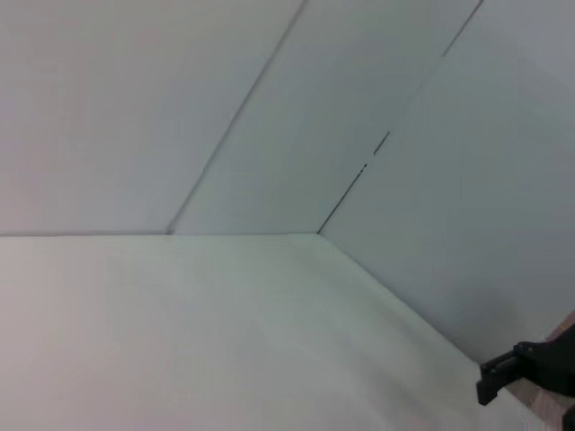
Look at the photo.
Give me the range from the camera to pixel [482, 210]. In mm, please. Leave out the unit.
837
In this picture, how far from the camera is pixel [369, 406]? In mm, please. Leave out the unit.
568
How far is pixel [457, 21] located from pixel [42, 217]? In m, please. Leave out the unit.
0.644
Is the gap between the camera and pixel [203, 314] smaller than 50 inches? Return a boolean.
true
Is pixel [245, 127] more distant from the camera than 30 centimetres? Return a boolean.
true
